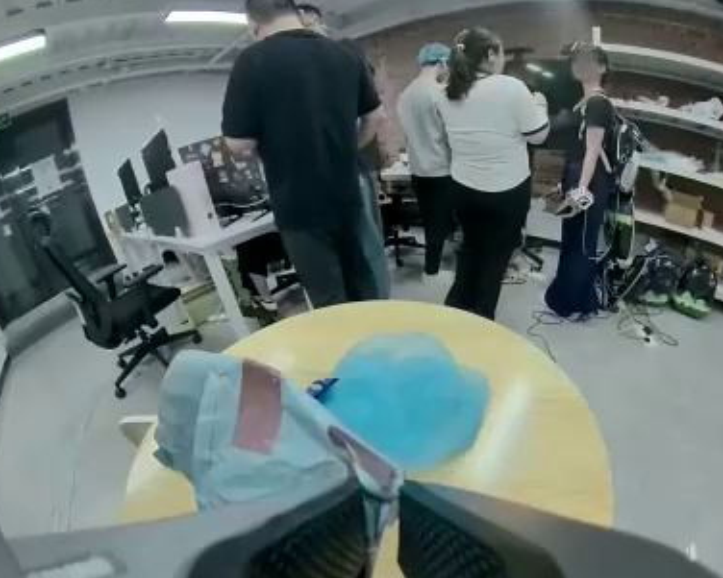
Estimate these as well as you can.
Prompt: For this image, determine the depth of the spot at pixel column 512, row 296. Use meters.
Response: 1.936m.

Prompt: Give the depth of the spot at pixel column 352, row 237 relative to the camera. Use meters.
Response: 1.299m.

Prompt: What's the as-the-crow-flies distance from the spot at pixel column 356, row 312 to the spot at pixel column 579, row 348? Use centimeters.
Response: 150.6cm.

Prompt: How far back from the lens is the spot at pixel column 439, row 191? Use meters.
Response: 1.964m.

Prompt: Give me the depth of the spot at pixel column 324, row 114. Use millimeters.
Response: 913mm.

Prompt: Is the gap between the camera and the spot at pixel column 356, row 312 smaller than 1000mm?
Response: Yep.

